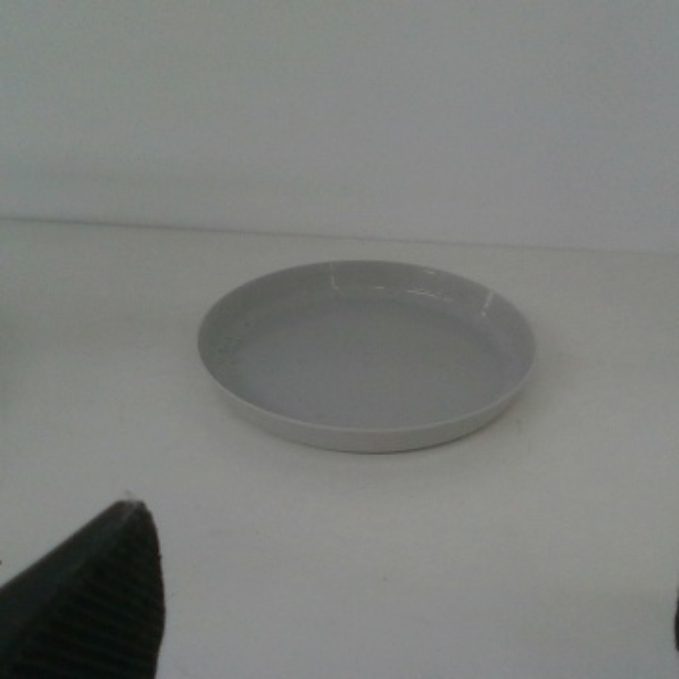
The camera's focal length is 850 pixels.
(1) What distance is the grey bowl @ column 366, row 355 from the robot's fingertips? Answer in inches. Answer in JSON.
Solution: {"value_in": 14.1}
